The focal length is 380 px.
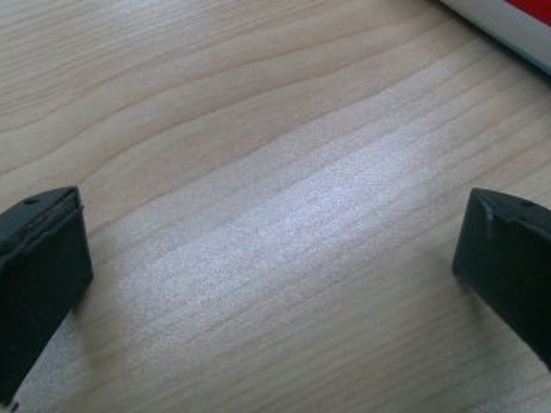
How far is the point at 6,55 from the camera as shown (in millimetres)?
118

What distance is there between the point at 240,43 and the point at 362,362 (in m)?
0.105

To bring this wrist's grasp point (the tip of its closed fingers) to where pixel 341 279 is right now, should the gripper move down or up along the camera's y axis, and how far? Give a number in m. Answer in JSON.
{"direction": "down", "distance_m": 0.017}

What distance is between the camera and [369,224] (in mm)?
107

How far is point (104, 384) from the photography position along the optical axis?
0.279ft

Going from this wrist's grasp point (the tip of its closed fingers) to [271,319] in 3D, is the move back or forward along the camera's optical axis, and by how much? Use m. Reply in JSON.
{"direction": "back", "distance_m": 0.017}

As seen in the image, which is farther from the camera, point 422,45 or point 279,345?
point 422,45

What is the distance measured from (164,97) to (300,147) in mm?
46

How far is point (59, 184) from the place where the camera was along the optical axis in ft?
0.337

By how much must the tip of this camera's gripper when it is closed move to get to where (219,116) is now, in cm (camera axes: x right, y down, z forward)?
(-1.9, -3.0, 0.4)

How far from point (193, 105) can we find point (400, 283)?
0.262 feet

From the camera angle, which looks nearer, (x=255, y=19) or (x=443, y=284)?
(x=443, y=284)

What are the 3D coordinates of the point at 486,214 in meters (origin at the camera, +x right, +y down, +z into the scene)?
(0.037, 0.001, 0.068)

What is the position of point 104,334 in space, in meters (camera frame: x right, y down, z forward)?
(-0.042, 0.032, 0.089)

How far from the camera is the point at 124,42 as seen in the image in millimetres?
124

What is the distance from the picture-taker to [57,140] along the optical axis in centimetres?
10.8

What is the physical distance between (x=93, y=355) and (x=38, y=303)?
0.032 m

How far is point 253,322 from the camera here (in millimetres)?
94

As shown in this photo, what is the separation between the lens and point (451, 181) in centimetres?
11.4

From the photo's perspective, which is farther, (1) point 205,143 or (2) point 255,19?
(2) point 255,19

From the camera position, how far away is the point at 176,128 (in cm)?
11.3

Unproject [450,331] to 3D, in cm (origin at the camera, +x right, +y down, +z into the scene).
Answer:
(4.4, 3.2, 9.8)

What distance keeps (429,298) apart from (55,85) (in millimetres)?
128

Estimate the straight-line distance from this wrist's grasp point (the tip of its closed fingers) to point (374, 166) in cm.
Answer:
3.1
